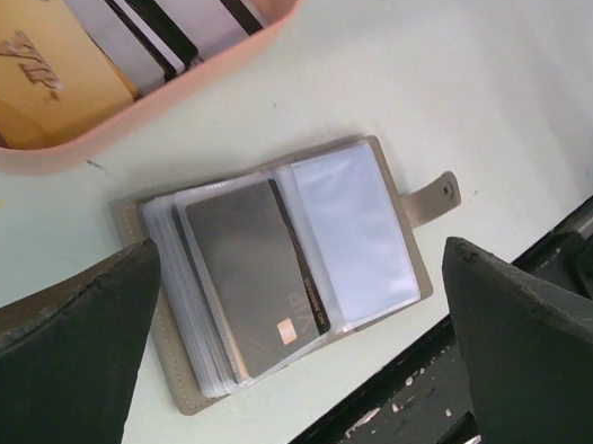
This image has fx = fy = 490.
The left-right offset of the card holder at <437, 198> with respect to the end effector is 82 mm to the right.
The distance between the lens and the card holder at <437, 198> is 292 mm.
